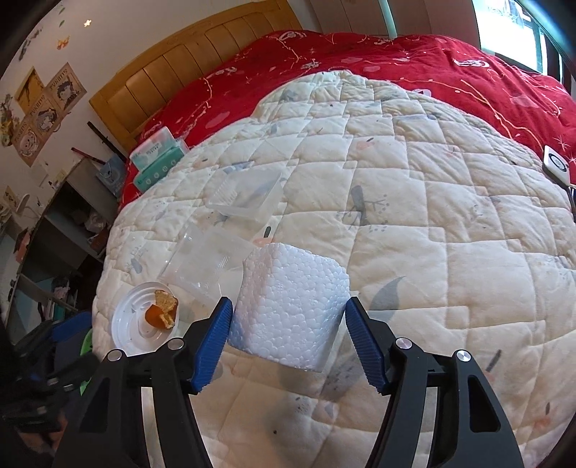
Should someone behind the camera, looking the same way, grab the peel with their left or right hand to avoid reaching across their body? left
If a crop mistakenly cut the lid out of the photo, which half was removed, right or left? left
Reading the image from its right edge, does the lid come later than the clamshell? yes
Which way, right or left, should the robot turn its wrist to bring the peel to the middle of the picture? left
